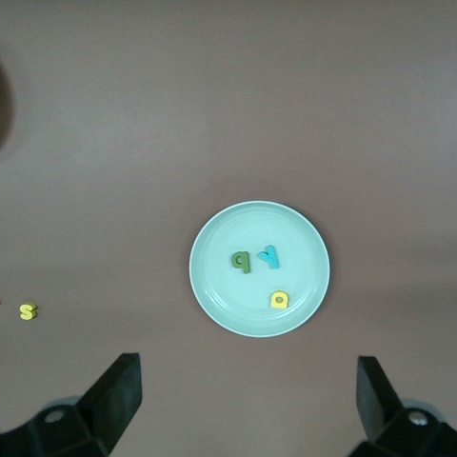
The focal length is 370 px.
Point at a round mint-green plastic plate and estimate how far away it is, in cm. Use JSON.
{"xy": [232, 295], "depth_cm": 55.0}
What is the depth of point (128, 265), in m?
0.553
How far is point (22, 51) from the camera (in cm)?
51.0
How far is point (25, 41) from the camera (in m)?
0.508
